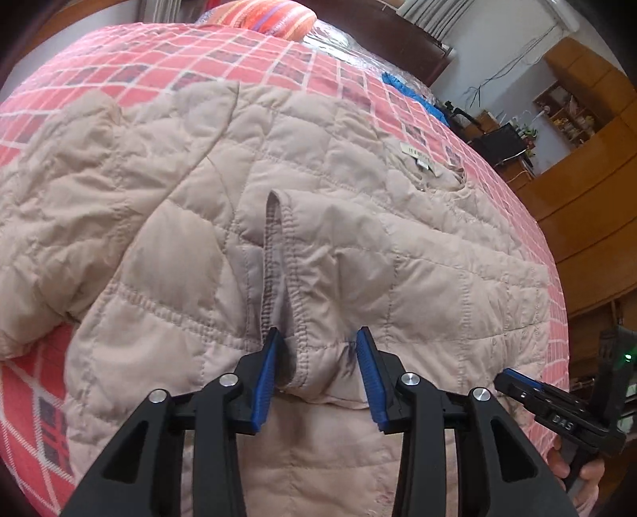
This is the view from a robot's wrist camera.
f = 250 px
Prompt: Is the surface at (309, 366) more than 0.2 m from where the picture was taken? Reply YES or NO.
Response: NO

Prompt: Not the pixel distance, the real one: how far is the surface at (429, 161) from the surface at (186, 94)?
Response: 0.244 m

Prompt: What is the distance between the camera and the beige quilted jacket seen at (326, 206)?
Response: 0.114 m

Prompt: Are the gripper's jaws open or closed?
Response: The jaws are open.

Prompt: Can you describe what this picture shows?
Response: A beige quilted jacket lies partly folded on a bed with a red checked cover, with black grippers with blue tips in front of it and wooden furniture in the background.

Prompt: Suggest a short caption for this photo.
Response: Folding a quilted jacket on a bed

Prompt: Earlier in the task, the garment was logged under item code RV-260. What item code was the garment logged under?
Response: RV-260

